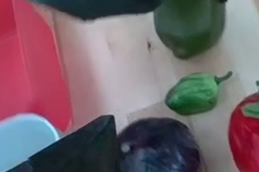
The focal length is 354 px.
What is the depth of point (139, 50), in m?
0.287
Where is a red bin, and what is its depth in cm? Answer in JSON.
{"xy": [22, 36], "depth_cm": 23.4}
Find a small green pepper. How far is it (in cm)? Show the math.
Location: (195, 94)
Edges: (198, 73), (200, 112)
Size in the image = √((200 − 198)² + (112 − 73)²) = 39 px
True size ≈ 2.8 cm
Depth = focal length × true size / size in the image = 354 × 2.8 / 39 = 25.4 cm
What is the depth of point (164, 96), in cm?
26.8
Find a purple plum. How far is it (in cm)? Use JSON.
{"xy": [157, 169], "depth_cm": 19.3}
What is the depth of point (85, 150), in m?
0.081
